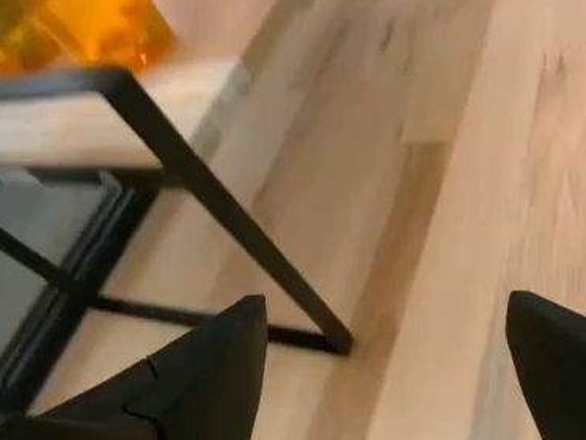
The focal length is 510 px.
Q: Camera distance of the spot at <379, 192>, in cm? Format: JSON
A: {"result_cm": 31.4}
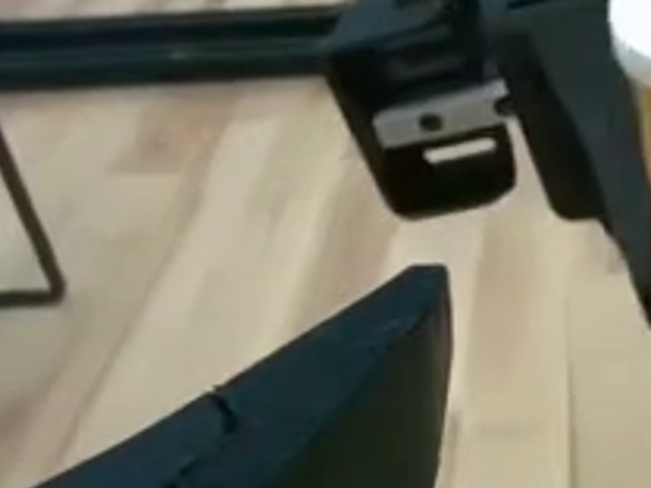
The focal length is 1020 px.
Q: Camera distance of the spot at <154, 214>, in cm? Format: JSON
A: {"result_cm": 59.2}
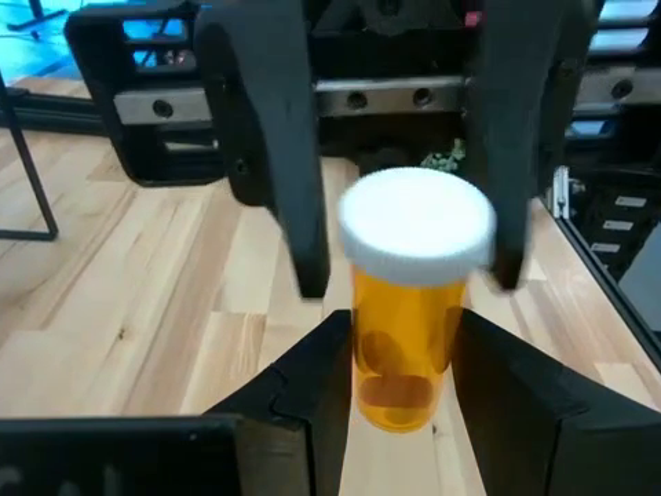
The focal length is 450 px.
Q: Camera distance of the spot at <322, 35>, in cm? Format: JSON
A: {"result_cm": 13.0}
